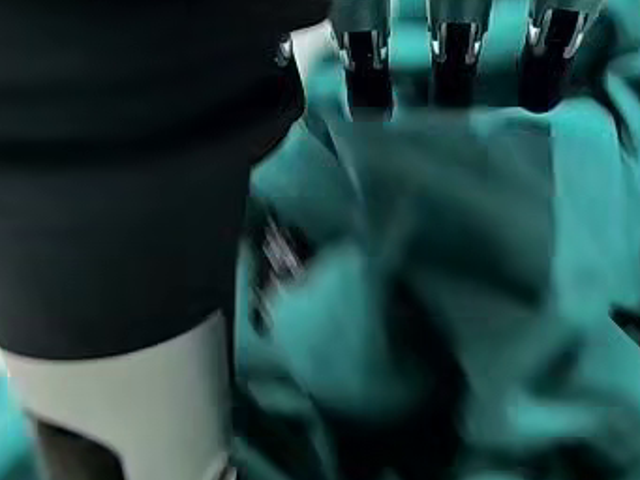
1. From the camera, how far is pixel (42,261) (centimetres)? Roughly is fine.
About 7 cm.
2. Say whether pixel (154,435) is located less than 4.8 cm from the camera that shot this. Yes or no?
no
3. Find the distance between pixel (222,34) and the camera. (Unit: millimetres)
58 mm or so.
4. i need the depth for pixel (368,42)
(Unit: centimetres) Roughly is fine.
I'd say 13 cm.
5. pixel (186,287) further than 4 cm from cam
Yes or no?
yes
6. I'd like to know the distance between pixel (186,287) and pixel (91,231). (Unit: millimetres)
That's roughly 14 mm.
